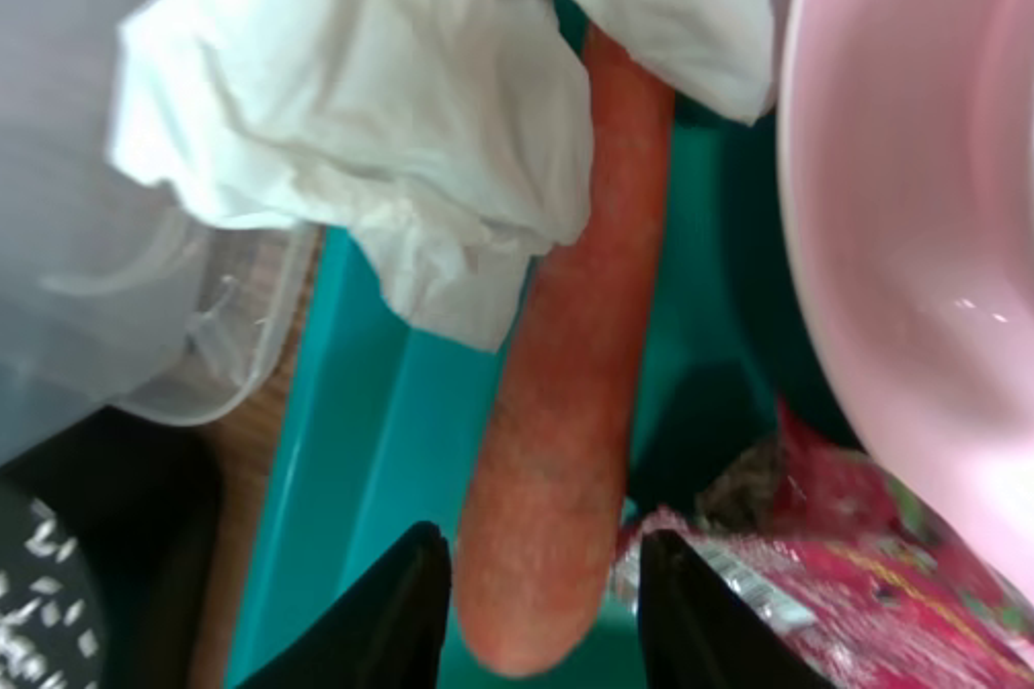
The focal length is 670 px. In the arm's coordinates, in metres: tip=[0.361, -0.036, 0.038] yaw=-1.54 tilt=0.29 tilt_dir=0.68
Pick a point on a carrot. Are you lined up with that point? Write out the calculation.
Carrot: pixel (540, 513)
Where the gripper would land: (558, 499)
Offset right in the picture ≈ -0.003 m
Offset up in the picture ≈ -0.003 m
Picture right, in the arm's axes = (cos(yaw), sin(yaw)) = (cos(-1.54), sin(-1.54)) = (0.031, -1.000)
Picture up, in the arm's axes = (-sin(yaw), cos(yaw)) = (1.000, 0.031)
Move = offset right * picture right + offset up * picture up = -0.003 * (0.031, -1.000) + (-0.003) * (1.000, 0.031) = (-0.003, 0.003) m
New position = tip + move = (0.361, -0.036) + (-0.003, 0.003) = (0.358, -0.033) m
Distance to move = sqrt((-0.003)^2 + 0.003^2) = 0.004 m
Lined up (within 0.02 m)? 0.004 < 0.02, so yes
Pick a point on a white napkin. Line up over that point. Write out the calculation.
White napkin: pixel (353, 93)
Where the gripper would land: (558, 499)
Offset right in the picture ≈ -0.024 m
Offset up in the picture ≈ 0.063 m
Picture right, in the arm's axes = (cos(yaw), sin(yaw)) = (cos(-1.54), sin(-1.54)) = (0.031, -1.000)
Picture up, in the arm's axes = (-sin(yaw), cos(yaw)) = (1.000, 0.031)
Move = offset right * picture right + offset up * picture up = -0.024 * (0.031, -1.000) + 0.063 * (1.000, 0.031) = (0.062, 0.026) m
New position = tip + move = (0.361, -0.036) + (0.062, 0.026) = (0.423, -0.010) m
Distance to move = sqrt(0.062^2 + 0.026^2) = 0.067 m
Lined up before the move (within 0.02 m)? 0.067 >= 0.02, so no
